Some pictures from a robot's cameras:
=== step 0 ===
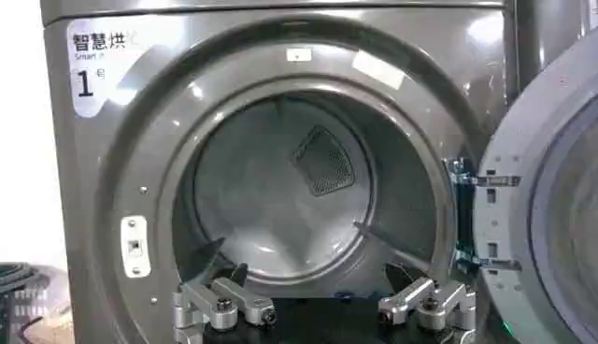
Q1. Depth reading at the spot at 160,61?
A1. 0.19 m

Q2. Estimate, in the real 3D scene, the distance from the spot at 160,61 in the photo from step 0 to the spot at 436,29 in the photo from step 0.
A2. 0.18 m

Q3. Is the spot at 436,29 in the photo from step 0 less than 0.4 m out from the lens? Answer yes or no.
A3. yes

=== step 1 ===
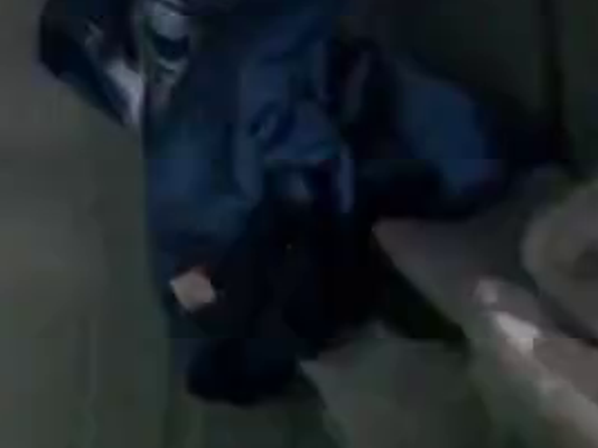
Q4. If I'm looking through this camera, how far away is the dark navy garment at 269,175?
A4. 0.23 m

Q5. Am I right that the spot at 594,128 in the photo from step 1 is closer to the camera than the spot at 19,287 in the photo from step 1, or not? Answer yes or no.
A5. yes

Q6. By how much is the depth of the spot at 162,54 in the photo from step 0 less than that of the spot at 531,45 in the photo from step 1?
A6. 0.05 m

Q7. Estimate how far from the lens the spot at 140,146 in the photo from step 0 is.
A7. 0.19 m

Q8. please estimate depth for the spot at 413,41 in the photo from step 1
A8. 0.26 m

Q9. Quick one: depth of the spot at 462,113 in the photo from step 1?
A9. 0.22 m

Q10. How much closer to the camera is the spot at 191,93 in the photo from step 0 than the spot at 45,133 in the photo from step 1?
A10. 0.13 m

